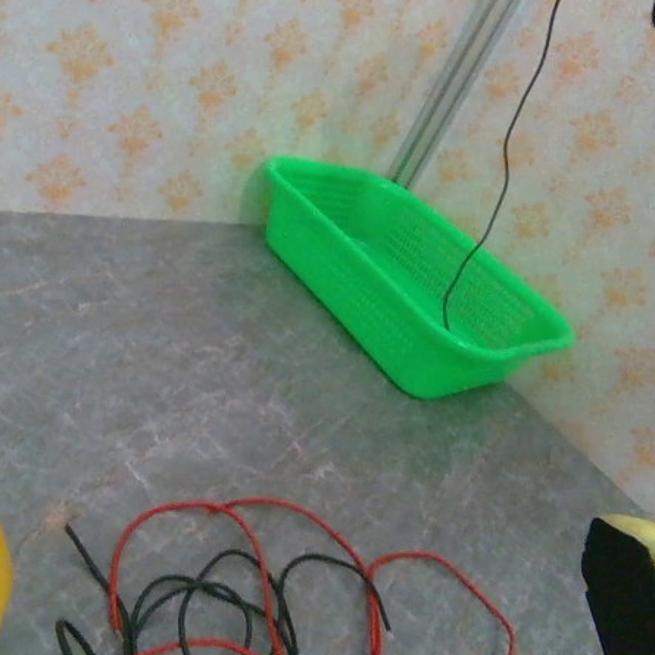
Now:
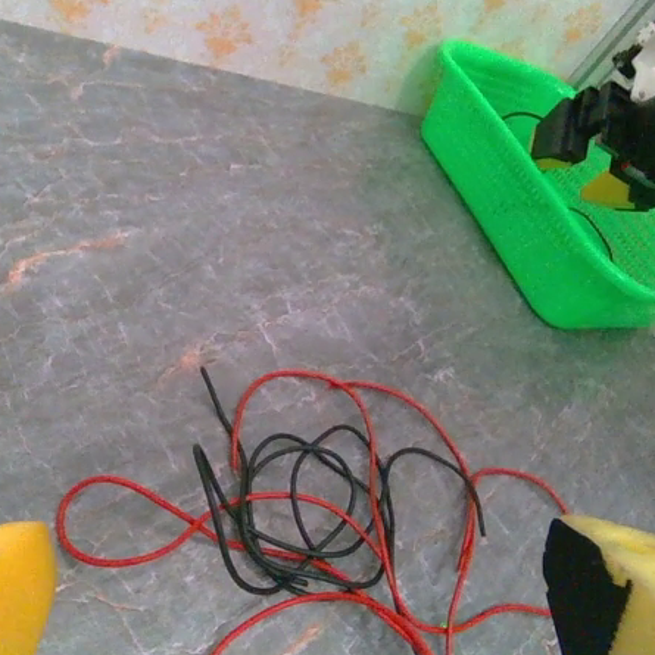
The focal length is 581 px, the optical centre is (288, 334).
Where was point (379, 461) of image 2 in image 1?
[271, 579]
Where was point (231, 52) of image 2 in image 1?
[67, 196]
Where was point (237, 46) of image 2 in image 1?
[72, 190]
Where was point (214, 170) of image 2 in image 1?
[61, 313]
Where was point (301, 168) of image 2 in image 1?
[152, 295]
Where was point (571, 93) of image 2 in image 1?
[392, 186]
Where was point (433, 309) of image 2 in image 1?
[303, 408]
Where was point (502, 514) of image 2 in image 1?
[405, 600]
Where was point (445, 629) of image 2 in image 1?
out of view
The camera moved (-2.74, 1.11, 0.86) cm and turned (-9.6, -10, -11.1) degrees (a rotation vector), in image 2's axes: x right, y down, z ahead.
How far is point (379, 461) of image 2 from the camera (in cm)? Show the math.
Match in image 1: (271, 579)
Lens distortion: small
Corrected for the turn = (271, 579) rotated by (9.6, 10, 11.1) degrees = (335, 474)
Disparity in x = 335 - 379 = -44 px
Pixels from centre = 335 - 288 = 47 px
Depth = (focal length * move right - pixels from centre * move ahead) / disparity = (581 * (-2.74) - 47 * 0.86) / (-44) = (-1591.94 - 40.42) / (-44) = -1632.36 / (-44) = 37.1 cm
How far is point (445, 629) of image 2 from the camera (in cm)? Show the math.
Match in image 1: out of view, so can't triangulate
Depth by eye: about 31.8 cm
